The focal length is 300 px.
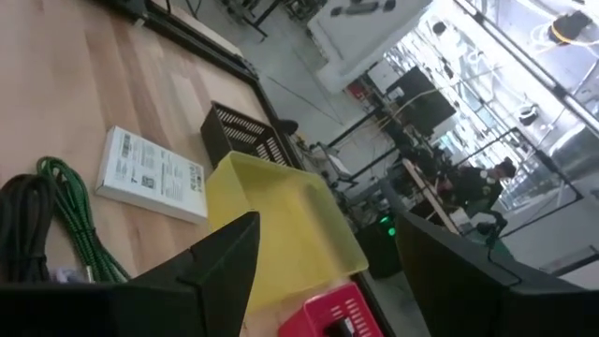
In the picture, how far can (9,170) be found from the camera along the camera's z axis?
236 millimetres

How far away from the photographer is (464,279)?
6.9cm

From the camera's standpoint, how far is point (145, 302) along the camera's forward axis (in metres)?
0.041

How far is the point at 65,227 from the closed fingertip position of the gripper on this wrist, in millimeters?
243

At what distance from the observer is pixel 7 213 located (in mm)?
195

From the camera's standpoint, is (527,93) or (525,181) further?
(527,93)

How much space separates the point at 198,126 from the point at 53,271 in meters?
0.303

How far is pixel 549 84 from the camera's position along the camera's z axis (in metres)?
3.144

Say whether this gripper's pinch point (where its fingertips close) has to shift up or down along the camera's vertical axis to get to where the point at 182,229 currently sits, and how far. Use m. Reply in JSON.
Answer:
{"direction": "down", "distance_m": 0.048}

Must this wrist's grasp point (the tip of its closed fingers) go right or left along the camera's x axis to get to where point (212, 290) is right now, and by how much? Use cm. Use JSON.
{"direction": "left", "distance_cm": 2.9}

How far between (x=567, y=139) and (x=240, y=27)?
3992 millimetres

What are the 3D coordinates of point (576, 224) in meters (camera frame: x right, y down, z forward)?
(2.913, 0.577, 3.191)

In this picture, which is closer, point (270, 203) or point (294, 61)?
point (270, 203)

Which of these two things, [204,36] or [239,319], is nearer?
[239,319]

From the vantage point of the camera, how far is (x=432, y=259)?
82 millimetres

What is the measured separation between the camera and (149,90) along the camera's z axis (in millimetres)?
437

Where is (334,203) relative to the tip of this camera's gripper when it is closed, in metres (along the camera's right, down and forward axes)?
(0.051, 0.043, 0.446)

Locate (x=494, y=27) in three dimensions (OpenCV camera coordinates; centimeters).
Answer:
(219.9, -161.4, 342.1)

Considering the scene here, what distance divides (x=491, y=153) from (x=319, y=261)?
3355mm

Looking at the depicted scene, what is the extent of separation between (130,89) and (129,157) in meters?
0.144

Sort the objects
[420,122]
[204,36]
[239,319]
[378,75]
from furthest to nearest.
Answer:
[378,75] > [420,122] > [204,36] > [239,319]

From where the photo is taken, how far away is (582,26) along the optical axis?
3.002 metres

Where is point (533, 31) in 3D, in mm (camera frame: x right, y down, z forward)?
(2503, -1487, 3236)

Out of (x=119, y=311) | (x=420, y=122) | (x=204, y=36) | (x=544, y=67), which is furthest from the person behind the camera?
(x=544, y=67)

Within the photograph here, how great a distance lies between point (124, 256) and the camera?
26.8 cm

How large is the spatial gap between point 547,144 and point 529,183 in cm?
57.2

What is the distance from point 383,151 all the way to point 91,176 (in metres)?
3.265
